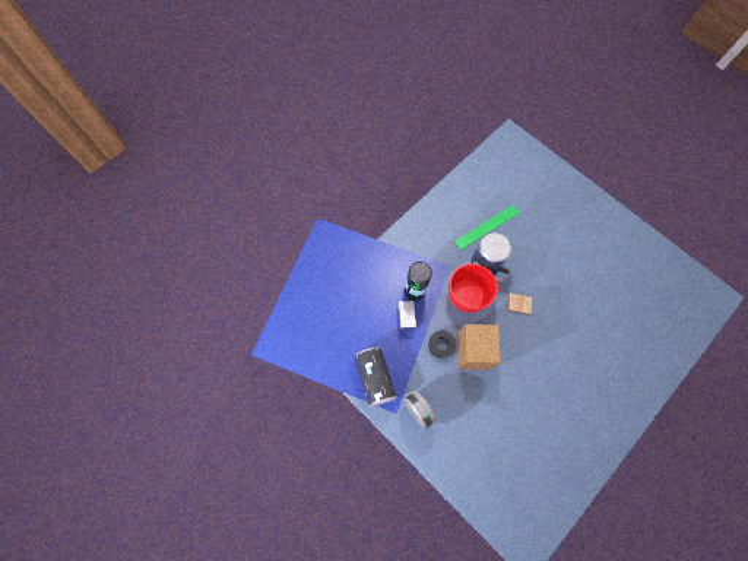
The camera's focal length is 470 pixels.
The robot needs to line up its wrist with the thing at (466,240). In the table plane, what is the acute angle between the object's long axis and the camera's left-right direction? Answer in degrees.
34
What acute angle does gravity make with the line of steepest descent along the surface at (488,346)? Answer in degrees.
90
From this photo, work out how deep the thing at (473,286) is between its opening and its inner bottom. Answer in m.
0.071
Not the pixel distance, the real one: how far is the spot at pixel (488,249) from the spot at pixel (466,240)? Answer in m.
0.129
